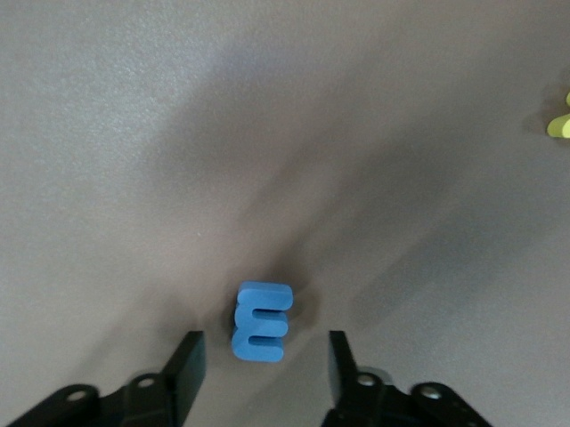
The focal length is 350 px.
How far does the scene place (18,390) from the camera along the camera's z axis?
6.04 inches

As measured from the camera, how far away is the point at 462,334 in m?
0.173

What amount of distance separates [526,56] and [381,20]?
63mm

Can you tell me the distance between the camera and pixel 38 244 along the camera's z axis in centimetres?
13.7

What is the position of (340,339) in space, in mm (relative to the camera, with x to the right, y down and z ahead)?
(23, 52, 147)

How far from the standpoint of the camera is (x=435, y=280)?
0.162 m

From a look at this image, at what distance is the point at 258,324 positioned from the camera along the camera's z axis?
0.151 metres

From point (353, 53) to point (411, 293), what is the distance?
0.109m

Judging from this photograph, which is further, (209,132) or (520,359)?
(520,359)

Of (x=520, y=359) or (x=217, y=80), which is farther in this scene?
(x=520, y=359)

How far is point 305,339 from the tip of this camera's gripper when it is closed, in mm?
19

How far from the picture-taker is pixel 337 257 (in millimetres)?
153

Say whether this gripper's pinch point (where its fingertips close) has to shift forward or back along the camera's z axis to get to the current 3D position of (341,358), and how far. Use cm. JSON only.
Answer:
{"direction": "back", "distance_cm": 3.4}

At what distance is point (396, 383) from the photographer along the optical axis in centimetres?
17.7

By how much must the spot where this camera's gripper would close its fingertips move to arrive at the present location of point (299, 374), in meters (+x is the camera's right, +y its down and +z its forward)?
(0.016, 0.015, 0.004)

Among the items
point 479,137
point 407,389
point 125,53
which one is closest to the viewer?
point 125,53

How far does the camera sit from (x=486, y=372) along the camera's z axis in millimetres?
181

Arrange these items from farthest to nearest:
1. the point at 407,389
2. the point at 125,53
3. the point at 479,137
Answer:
the point at 407,389
the point at 479,137
the point at 125,53

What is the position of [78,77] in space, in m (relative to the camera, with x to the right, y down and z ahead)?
(-0.075, -0.050, 0.123)

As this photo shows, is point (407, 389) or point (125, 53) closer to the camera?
point (125, 53)

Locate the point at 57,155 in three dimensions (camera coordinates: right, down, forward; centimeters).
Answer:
(-8.7, -2.4, 12.9)

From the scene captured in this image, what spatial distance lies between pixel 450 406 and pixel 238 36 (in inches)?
5.50

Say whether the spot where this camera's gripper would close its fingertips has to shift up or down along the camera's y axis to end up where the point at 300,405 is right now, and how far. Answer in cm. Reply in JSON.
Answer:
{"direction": "down", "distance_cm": 3.3}

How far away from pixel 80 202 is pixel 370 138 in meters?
0.118

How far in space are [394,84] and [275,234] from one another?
77 mm

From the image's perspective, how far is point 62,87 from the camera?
0.123 metres

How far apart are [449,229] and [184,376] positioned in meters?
0.127
